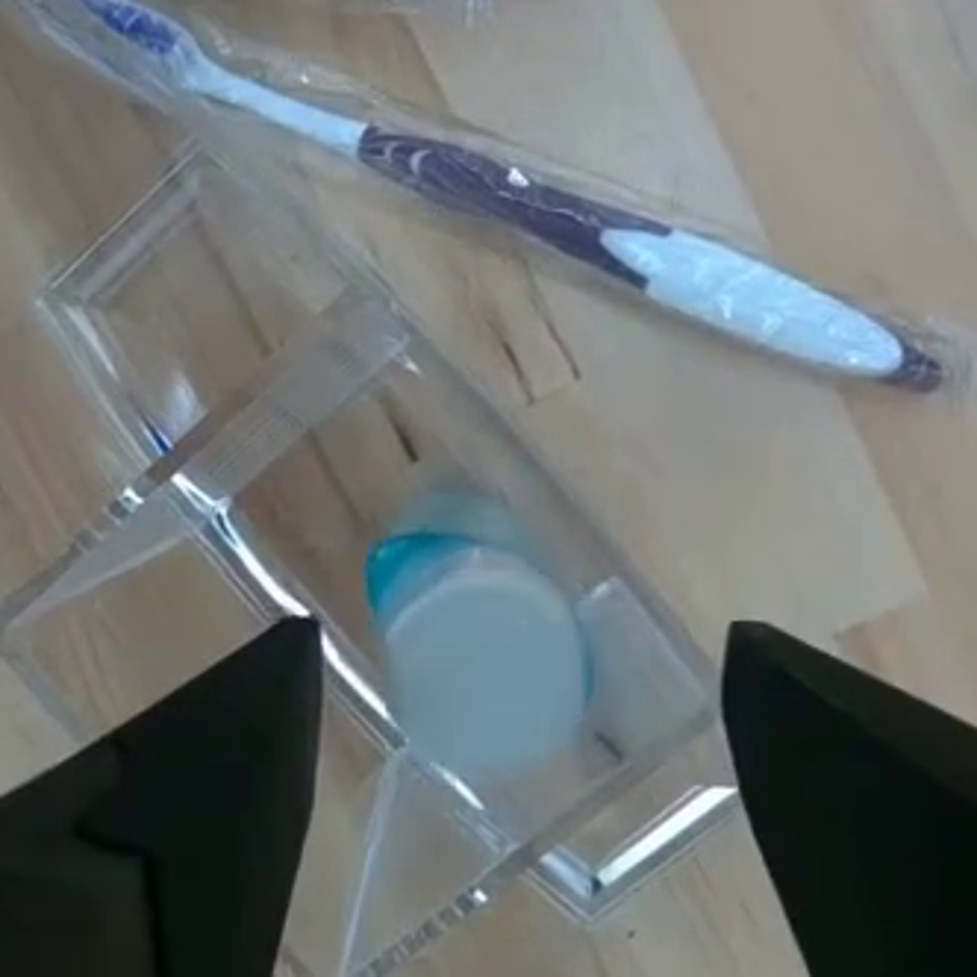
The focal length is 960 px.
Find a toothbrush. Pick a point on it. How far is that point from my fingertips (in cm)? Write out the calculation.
Where the fingertips would meet: pixel (526, 659), depth ≈ 10.9 cm
Toothbrush: pixel (698, 275), depth ≈ 17.9 cm
Forward = object depth - fingertip depth = 17.9 - 10.9 = 7.0 cm
Right of the fingertips ≈ 3.9 cm
Down from the fingertips ≈ -6.0 cm
Distance = √(forward² + right² + down²) = √(7.0² + 3.9² + (-6.0)²) = 10.0 cm
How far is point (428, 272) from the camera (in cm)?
19.0
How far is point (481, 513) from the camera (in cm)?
19.6
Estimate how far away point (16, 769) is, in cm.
21.0
